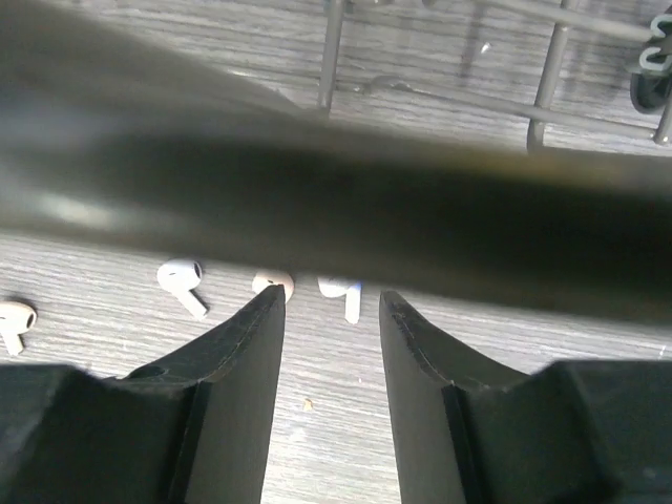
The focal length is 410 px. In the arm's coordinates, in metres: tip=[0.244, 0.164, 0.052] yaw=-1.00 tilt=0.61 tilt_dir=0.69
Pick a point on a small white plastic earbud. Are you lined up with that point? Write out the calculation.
Small white plastic earbud: at (179, 275)
Spot straight below the gripper: (338, 270)
Offset right in the image ≈ -0.069 m
Offset up in the image ≈ -0.002 m
Image right, in the arm's axes = (cos(yaw), sin(yaw)) = (cos(-1.00), sin(-1.00)) = (0.540, -0.841)
Image up, in the arm's axes = (-sin(yaw), cos(yaw)) = (0.841, 0.540)
Move = offset right × image right + offset up × image up = -0.069 × (0.540, -0.841) + (-0.002) × (0.841, 0.540) = (-0.039, 0.057) m
Target = tip + move = (0.244, 0.164) + (-0.039, 0.057) = (0.205, 0.221) m
Distance to move = √((-0.039)² + 0.057²) = 0.069 m
Lined up (within 0.02 m)? 0.069 ≥ 0.02, so no
